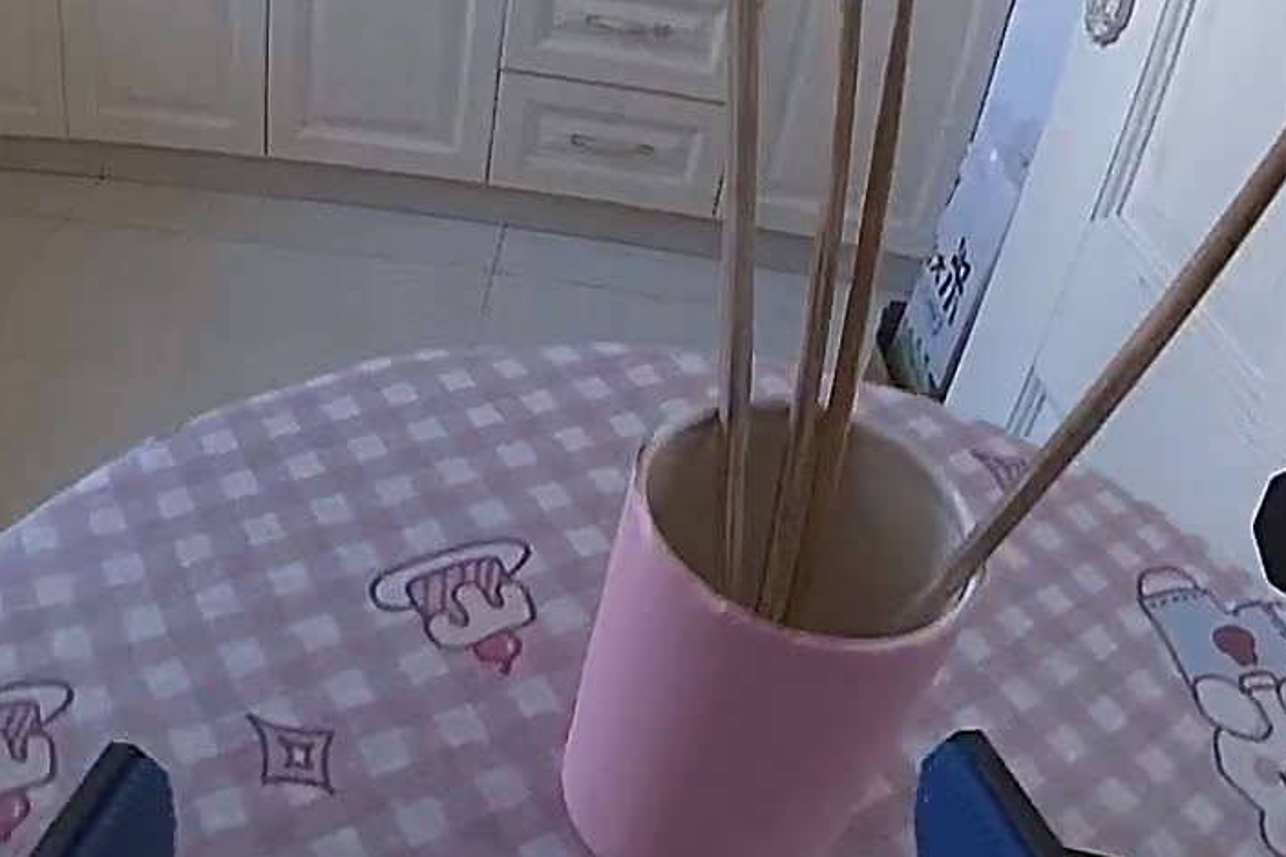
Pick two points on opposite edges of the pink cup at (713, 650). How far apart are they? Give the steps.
Physical span ≈ 7.2 cm
Edges: (596, 621), (917, 701)
Span in the image = √((917 - 596)² + (701 - 621)²) = 331 px
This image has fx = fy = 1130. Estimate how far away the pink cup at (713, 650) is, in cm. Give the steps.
Distance from the camera = focal length · physical span / span in the image = 1130 · 7.2 / 331 = 24.6 cm
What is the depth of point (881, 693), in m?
0.218
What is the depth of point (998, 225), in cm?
122.1
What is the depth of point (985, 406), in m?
0.950
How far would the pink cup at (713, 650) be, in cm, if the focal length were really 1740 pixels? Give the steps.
Distance from the camera = focal length · physical span / span in the image = 1740 · 7.2 / 331 = 37.8 cm
